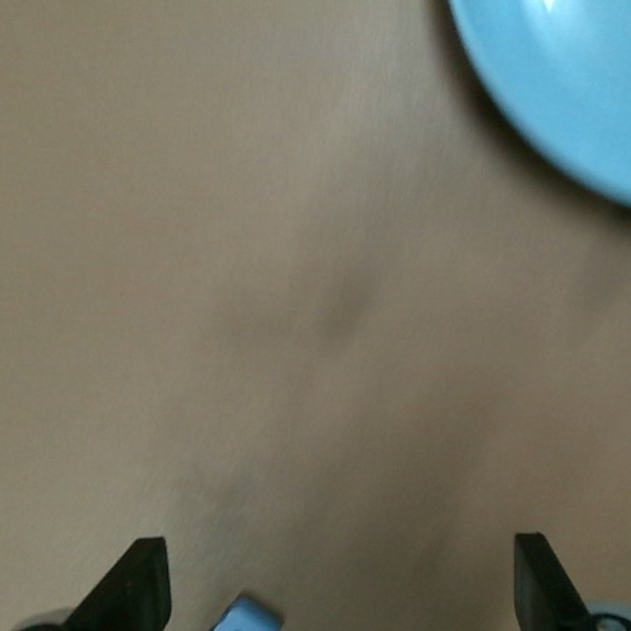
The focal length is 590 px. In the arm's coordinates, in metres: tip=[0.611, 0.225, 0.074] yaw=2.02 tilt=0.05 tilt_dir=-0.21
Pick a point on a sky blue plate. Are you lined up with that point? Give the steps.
Sky blue plate: at (592, 53)
Where the gripper would land: (358, 445)
Error right in the image ≈ 0.090 m
Error up in the image ≈ 0.151 m
Image right, in the arm's axes = (cos(yaw), sin(yaw)) = (cos(2.02), sin(2.02)) = (-0.434, 0.901)
Image up, in the arm's axes = (-sin(yaw), cos(yaw)) = (-0.901, -0.434)
Move = error right · image right + error up · image up = 0.090 · (-0.434, 0.901) + 0.151 · (-0.901, -0.434) = (-0.175, 0.016) m
New position = tip + move = (0.611, 0.225) + (-0.175, 0.016) = (0.436, 0.241) m
Distance to move = √((-0.175)² + 0.016²) = 0.176 m
Lined up (within 0.02 m)? 0.176 ≥ 0.02, so no
